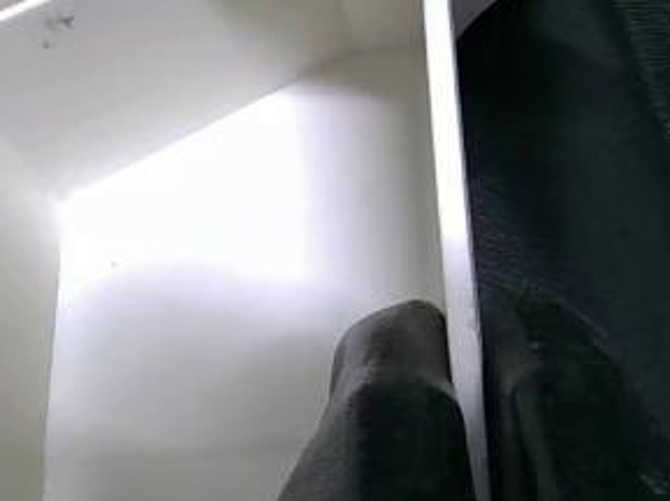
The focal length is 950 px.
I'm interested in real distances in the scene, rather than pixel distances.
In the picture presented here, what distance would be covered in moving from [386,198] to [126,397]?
0.173 feet

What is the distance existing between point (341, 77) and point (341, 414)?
10.1 cm

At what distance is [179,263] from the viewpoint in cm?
15.8

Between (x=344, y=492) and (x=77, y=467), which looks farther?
(x=77, y=467)

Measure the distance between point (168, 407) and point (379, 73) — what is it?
6.6cm

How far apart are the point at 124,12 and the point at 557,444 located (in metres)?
0.10

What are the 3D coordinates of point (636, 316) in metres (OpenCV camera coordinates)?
(0.043, 0.009, 0.131)

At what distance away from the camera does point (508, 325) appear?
7.9cm

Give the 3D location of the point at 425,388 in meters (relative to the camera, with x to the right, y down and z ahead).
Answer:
(0.007, 0.011, 0.072)

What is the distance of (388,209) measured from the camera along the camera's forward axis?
0.15 meters

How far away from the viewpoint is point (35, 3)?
130 millimetres

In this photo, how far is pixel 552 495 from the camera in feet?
0.20

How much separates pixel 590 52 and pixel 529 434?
9.7 centimetres

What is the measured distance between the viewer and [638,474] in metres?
0.06

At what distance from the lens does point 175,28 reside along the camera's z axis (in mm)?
143

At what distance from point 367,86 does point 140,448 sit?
71 millimetres

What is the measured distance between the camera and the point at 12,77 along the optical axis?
0.14 meters

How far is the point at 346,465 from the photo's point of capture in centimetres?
6.7

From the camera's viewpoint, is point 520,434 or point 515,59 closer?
point 520,434

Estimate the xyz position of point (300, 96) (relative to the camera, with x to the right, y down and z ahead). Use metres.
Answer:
(-0.006, -0.027, 0.165)

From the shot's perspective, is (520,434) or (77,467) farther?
(77,467)
